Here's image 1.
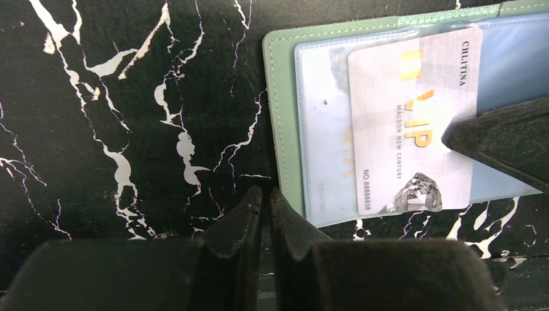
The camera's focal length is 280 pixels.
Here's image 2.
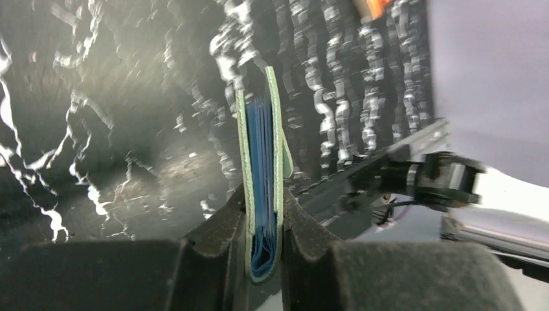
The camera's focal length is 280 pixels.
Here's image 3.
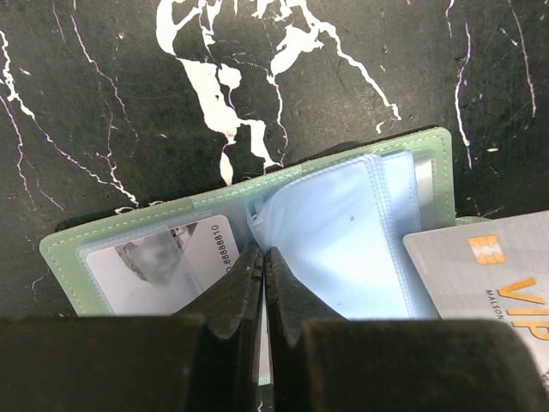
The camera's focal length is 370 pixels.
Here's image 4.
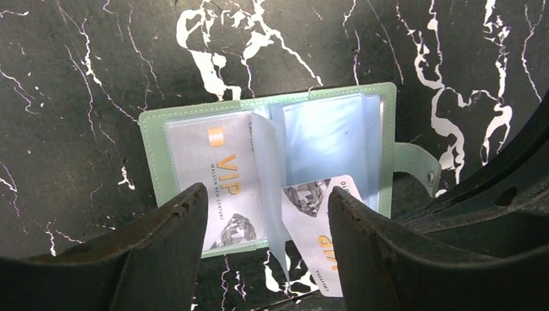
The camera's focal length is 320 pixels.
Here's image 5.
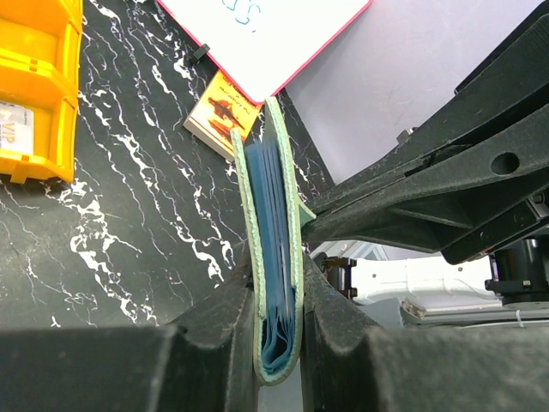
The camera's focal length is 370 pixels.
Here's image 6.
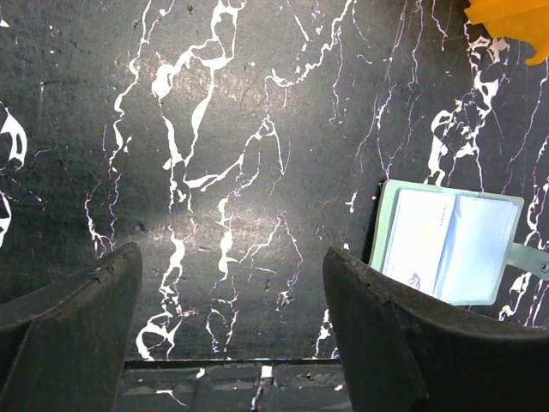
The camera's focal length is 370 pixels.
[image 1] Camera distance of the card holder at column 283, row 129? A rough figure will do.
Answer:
roughly 0.13 m
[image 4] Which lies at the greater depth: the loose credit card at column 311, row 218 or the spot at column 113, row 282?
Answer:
the loose credit card at column 311, row 218
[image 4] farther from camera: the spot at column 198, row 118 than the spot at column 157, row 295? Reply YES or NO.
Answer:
YES
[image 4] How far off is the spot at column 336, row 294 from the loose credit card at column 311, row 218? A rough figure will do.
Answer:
roughly 0.06 m
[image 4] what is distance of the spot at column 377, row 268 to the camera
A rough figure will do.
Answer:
roughly 0.08 m
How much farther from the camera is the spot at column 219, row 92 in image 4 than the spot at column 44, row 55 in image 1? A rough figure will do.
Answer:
0.08 m
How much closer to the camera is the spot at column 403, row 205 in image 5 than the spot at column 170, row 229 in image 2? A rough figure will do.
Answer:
0.14 m
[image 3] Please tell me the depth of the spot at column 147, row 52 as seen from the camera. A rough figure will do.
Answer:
roughly 0.12 m
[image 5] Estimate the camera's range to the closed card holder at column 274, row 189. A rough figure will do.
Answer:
roughly 0.10 m
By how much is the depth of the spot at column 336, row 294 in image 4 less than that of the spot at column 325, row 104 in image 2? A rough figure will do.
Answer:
0.22 m
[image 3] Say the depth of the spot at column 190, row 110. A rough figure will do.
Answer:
roughly 0.13 m
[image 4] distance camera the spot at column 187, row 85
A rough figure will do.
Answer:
roughly 0.18 m
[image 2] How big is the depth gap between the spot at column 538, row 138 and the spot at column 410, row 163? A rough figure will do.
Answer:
roughly 0.09 m
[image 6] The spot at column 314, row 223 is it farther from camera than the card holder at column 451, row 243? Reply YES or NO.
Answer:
NO
